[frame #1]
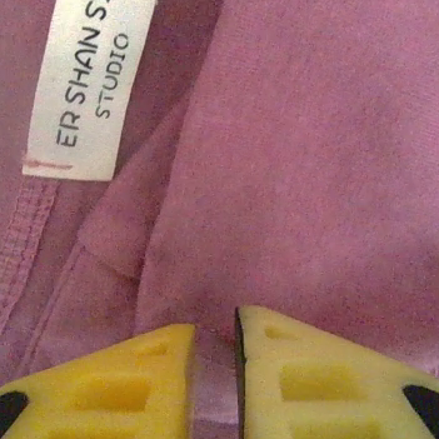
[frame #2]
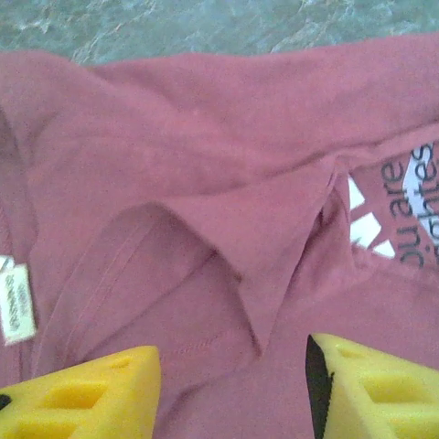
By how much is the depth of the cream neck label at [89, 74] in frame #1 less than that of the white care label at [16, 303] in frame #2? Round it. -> 11 cm.
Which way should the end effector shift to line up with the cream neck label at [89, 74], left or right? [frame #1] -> Left.
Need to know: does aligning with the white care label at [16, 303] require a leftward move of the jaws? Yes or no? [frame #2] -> Yes.
